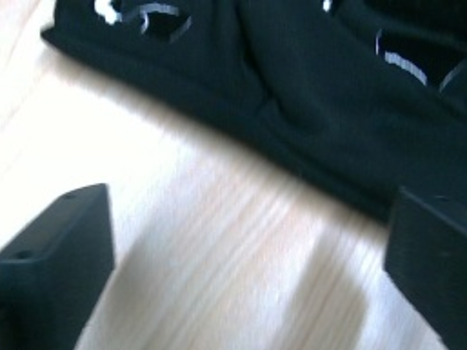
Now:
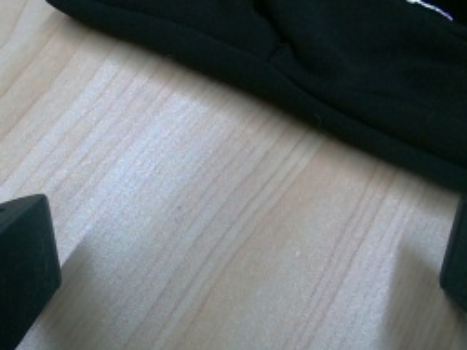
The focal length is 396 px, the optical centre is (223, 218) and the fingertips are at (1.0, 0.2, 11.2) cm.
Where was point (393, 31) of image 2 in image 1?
[370, 90]
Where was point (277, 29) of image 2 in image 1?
[264, 84]
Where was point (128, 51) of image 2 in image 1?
[123, 88]
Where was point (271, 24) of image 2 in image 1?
[259, 77]
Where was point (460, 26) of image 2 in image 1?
[431, 88]
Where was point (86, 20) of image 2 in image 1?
[83, 59]
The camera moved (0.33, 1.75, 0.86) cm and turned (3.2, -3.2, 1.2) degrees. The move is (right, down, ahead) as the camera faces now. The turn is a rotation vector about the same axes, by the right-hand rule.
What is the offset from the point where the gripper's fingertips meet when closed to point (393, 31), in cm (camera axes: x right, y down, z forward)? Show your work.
Match in image 1: (370, 90)
Lens distortion: small
Without the rotation = (370, 90) rotated by (-3.2, 3.2, -1.2) degrees = (390, 108)
Disparity in y = 108 - 31 = 77 px
Pixels from centre = 108 - 218 = -110 px
Depth = (focal length * move down - pixels from centre * move ahead) / disparity = (396 * 1.75 - (-110) * 0.86) / 77 = (693 - (-94.6)) / 77 = 787.6 / 77 = 10.2 cm
Right of the camera = (x - centre x) * depth / focal length = (393 - 223) * 10.2 / 396 = 4.4 cm
Down from the camera = (y - centre y) * depth / focal length = (31 - 218) * 10.2 / 396 = -4.8 cm
From the fingertips = (right, down, depth) - fingertips = (4.4, -4.8, 10.2) - (1.0, 0.2, 11.2) = (3.4, -5.0, -1.0) cm
Between the fingers? no
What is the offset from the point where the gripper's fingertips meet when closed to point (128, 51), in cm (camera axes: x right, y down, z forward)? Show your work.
Match in image 1: (123, 88)
Lens distortion: small
Without the rotation = (123, 88) rotated by (-3.2, 3.2, -1.2) degrees = (145, 115)
Disparity in y = 115 - 51 = 64 px
Pixels from centre = 115 - 218 = -103 px
Depth = (focal length * move down - pixels from centre * move ahead) / disparity = (396 * 1.75 - (-103) * 0.86) / 64 = (693 - (-88.58)) / 64 = 781.58 / 64 = 12.2 cm
Right of the camera = (x - centre x) * depth / focal length = (128 - 223) * 12.2 / 396 = -2.9 cm
Down from the camera = (y - centre y) * depth / focal length = (51 - 218) * 12.2 / 396 = -5.1 cm
From the fingertips = (right, down, depth) - fingertips = (-2.9, -5.1, 12.2) - (1.0, 0.2, 11.2) = (-3.9, -5.3, 1.0) cm
Between the fingers? no
